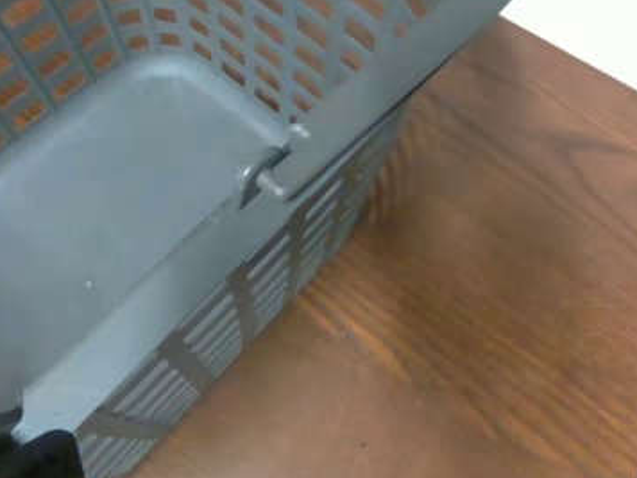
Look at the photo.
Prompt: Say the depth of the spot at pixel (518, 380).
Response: approximately 41.4cm

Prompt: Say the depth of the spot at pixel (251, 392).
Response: approximately 40.8cm

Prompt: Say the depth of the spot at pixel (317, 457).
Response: approximately 39.2cm

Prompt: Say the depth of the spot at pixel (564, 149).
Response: approximately 49.7cm

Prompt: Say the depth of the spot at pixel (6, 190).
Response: approximately 45.9cm

